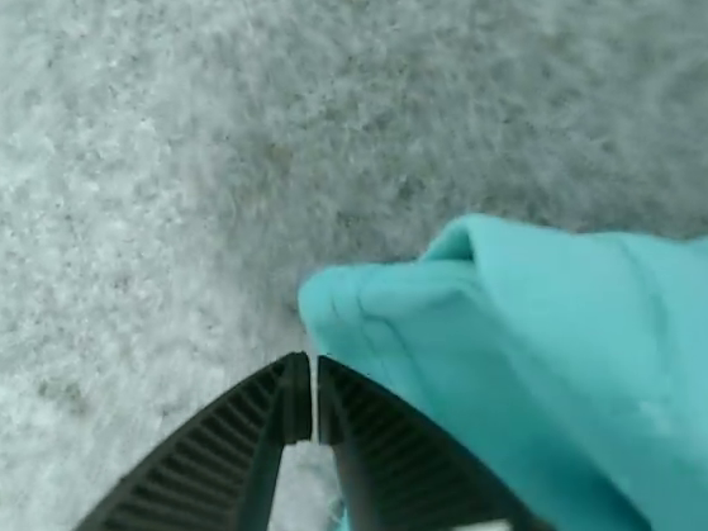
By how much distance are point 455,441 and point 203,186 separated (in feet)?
0.271

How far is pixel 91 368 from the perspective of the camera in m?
0.149

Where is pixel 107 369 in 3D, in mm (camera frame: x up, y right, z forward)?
(-27, -65, 149)

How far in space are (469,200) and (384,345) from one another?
0.135ft

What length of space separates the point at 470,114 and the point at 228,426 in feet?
0.288

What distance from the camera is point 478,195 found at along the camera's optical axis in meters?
0.141

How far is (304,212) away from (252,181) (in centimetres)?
1.4

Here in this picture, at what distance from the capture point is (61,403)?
0.152 m

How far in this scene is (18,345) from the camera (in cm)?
14.7

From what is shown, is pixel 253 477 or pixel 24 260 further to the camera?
pixel 24 260

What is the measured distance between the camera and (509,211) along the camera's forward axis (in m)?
0.143

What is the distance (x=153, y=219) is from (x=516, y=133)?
8.9 cm

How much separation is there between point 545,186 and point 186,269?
9.0 cm

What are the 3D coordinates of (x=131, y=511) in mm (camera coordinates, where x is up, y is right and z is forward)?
(-36, -32, 83)

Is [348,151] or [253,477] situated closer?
[253,477]

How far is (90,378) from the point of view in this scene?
15.0 centimetres

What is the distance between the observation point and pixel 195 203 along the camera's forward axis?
0.458ft

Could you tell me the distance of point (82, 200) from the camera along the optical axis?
13.8 centimetres

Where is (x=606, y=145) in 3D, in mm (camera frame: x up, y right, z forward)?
(28, 60, 139)

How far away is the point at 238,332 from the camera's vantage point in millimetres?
147

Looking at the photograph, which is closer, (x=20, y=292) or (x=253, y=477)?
(x=253, y=477)
